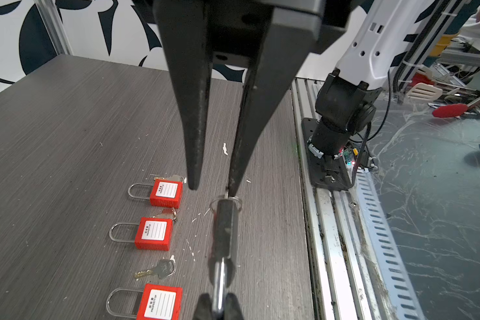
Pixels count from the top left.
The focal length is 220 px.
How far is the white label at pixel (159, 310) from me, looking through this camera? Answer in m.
0.245 m
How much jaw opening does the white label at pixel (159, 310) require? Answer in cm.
3.0 cm
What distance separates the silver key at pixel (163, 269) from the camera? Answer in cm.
29.2 cm
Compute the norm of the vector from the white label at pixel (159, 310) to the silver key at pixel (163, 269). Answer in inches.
2.1 in
